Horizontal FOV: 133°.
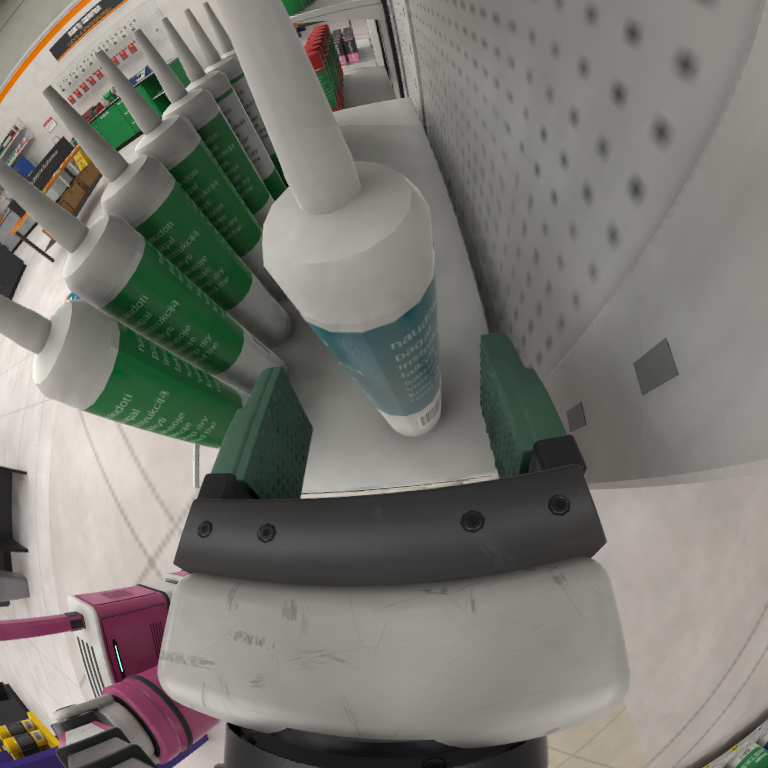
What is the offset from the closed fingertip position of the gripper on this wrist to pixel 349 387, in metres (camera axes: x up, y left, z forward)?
(-0.002, 0.033, 0.168)

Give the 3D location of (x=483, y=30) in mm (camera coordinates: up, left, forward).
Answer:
(234, -66, 120)

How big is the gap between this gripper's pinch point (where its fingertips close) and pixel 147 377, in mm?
116

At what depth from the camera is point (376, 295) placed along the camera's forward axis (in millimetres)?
78

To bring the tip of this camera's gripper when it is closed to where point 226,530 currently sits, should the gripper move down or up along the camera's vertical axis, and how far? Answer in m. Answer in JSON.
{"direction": "down", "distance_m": 0.033}

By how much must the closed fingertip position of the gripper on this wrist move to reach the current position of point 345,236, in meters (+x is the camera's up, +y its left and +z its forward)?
(0.034, 0.010, -0.063)

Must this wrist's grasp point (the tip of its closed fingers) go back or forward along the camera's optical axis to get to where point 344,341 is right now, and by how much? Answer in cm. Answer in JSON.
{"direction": "back", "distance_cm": 3.2}

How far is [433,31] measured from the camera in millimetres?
216

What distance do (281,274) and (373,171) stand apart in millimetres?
37

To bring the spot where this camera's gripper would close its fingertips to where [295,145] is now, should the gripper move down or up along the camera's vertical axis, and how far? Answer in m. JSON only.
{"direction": "up", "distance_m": 0.047}

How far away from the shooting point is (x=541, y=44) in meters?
0.080

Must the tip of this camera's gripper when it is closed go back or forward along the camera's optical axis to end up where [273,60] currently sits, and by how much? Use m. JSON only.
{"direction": "back", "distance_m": 0.098}

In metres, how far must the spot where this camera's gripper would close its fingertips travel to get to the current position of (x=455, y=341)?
0.181

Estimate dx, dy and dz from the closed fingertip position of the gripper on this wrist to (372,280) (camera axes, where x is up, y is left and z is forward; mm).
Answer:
(25, 4, -58)

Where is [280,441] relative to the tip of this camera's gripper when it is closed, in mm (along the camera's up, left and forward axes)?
(-19, 38, -20)

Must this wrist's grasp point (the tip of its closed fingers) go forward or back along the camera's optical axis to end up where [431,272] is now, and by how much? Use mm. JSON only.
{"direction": "back", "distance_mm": 41}

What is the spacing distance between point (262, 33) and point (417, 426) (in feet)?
0.750

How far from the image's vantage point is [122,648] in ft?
1.588

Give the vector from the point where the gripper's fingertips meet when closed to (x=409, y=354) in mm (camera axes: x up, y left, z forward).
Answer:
(12, -8, -14)

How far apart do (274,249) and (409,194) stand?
3.6cm
